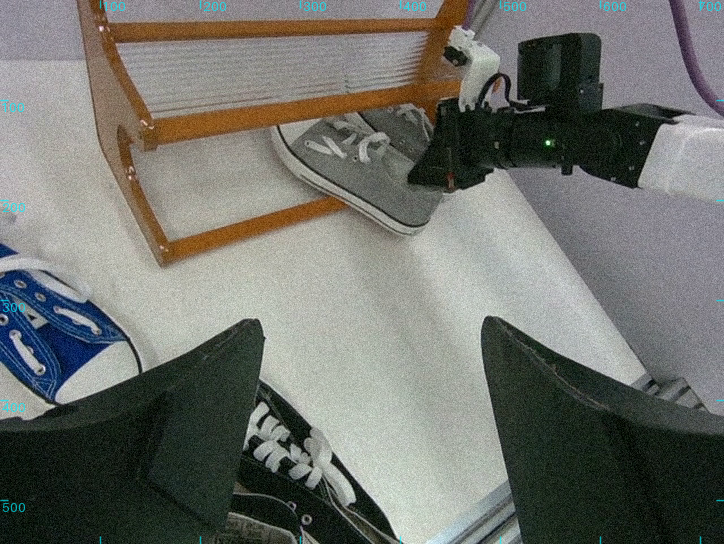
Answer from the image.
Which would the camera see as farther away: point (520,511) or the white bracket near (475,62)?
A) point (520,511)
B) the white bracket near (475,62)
B) the white bracket near (475,62)
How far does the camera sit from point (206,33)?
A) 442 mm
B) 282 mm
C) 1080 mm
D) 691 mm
A) 442 mm
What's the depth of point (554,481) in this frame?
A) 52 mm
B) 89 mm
B) 89 mm
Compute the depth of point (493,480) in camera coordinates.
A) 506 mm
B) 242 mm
A) 506 mm
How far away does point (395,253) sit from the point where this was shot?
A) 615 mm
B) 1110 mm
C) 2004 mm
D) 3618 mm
A) 615 mm
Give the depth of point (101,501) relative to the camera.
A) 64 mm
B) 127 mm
A) 64 mm
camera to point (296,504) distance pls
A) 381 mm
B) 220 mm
A) 381 mm
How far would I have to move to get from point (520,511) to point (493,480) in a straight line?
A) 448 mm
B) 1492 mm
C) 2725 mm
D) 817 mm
A) 448 mm
